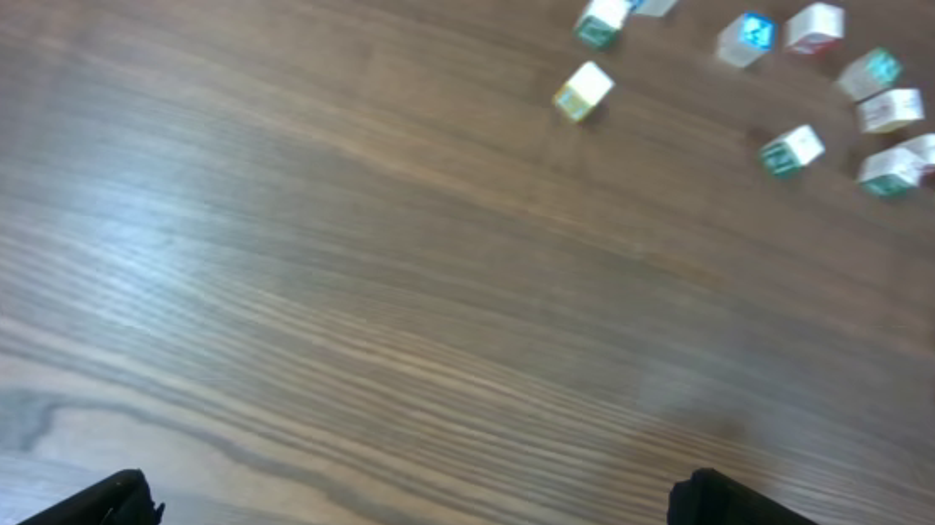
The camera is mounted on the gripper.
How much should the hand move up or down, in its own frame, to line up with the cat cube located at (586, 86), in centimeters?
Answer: It's 3.6 cm up.
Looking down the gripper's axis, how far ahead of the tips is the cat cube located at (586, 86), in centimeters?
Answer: Roughly 41.2 cm ahead of the tips.
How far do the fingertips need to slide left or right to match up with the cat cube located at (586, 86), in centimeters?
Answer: 13.5 cm right, roughly.
